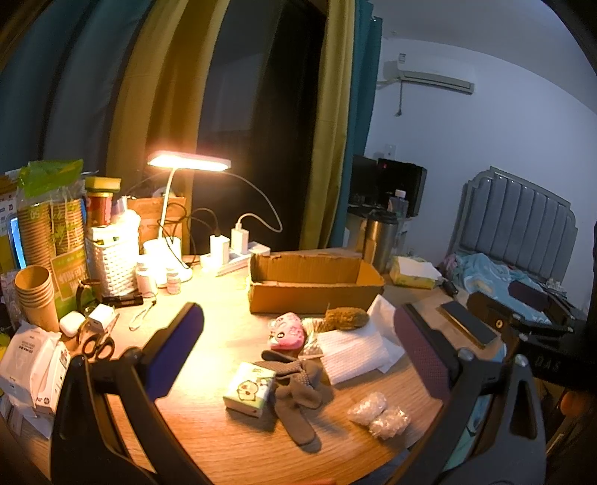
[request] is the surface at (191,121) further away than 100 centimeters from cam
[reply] No.
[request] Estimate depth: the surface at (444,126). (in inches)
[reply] 65.8 inches.
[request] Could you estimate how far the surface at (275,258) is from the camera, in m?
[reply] 0.495 meters.
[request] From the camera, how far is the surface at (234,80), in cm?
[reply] 88.7 centimeters.
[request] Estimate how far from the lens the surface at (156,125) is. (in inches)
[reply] 19.8 inches.
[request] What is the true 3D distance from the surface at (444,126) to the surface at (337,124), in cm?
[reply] 145.7 centimeters.
